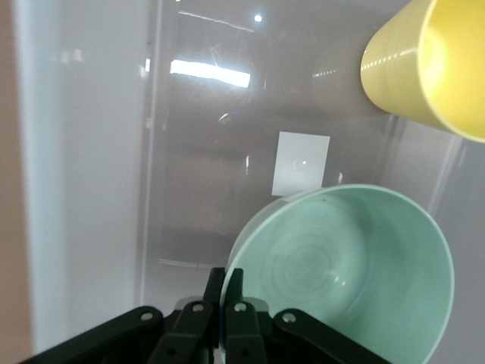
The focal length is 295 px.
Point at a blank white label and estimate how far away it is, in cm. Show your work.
Position in the image: (300, 164)
Opposite edges: (275, 162), (324, 169)
Apparent size = √((324 − 275)² + (169 − 162)²) = 49 px
Real size ≈ 3.5 cm
Distance = focal length × real size ÷ apparent size = 295 × 3.5 ÷ 49 = 21.1 cm
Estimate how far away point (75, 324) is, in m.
0.235
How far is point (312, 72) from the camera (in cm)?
19.2
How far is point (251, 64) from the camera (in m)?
0.190
